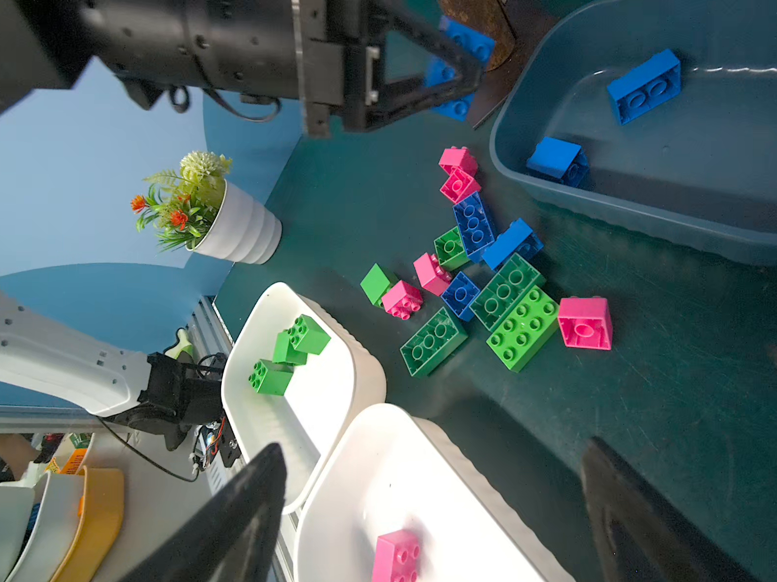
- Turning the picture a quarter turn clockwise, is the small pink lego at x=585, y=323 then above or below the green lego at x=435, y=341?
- below
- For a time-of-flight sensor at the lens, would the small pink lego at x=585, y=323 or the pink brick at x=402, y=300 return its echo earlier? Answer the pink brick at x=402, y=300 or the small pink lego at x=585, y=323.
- the small pink lego
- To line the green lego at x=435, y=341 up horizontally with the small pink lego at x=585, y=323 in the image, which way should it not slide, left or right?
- left
